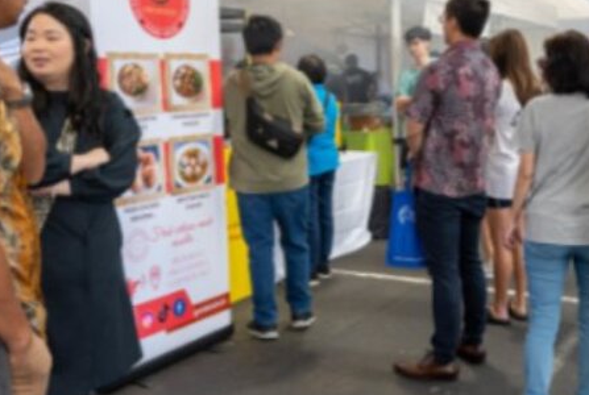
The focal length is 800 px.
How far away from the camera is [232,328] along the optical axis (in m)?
4.03

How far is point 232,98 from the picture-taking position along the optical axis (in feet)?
13.0

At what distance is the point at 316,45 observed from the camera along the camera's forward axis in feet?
29.4

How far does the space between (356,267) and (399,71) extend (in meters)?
1.90

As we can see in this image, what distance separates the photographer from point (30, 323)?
1.66m

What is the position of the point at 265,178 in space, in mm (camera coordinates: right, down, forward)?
(-133, -90, 3870)

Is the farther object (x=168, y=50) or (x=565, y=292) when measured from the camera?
(x=565, y=292)

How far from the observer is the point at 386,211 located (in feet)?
21.2

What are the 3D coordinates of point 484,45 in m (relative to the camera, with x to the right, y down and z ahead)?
(0.97, -0.78, 4.05)

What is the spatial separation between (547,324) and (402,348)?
120 cm

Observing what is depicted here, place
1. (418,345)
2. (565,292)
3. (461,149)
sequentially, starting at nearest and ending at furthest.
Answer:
(461,149)
(418,345)
(565,292)

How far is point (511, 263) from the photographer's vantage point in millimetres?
4489

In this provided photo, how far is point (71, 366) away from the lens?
2.26 meters

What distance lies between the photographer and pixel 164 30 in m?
3.52

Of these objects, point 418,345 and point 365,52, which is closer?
point 418,345

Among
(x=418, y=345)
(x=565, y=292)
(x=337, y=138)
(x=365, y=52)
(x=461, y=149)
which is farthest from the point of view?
(x=365, y=52)

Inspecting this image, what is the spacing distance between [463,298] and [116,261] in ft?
5.94

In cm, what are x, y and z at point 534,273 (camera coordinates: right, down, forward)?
(83, 26, 270)

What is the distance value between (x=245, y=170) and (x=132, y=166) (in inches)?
57.9

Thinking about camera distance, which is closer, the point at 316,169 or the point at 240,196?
the point at 240,196

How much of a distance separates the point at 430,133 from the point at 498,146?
87 centimetres

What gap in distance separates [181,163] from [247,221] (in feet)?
1.62

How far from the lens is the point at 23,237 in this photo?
62.5 inches
